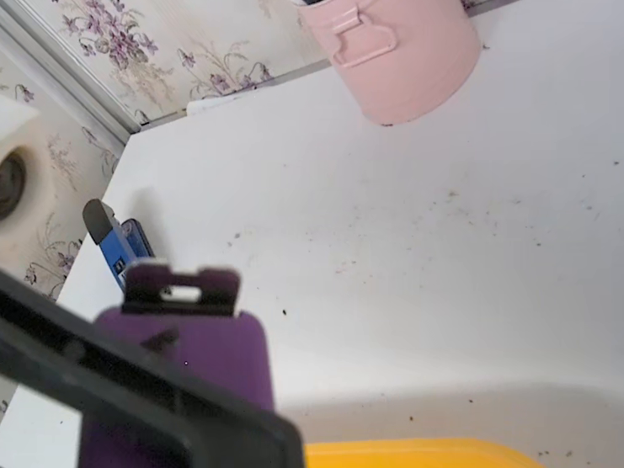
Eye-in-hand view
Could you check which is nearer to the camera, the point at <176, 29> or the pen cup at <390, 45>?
pen cup at <390, 45>
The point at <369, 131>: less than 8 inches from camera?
no
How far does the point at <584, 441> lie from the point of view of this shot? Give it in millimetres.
297
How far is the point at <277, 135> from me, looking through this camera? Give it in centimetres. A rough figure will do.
57
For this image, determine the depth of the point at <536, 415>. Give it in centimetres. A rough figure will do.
31
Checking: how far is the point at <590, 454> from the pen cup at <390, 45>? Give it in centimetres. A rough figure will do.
27
